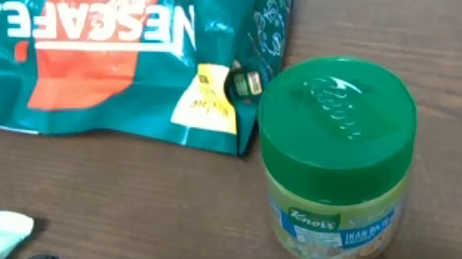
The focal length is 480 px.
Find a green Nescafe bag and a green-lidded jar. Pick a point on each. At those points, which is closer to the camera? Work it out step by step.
Green Nescafe bag: at (120, 37), depth: about 29.1 cm
Green-lidded jar: at (338, 104), depth: about 20.0 cm
Depths: 20.0 < 29.1
Answer: green-lidded jar
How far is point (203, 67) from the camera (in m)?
0.276
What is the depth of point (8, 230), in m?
0.242
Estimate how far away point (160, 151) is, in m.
0.295
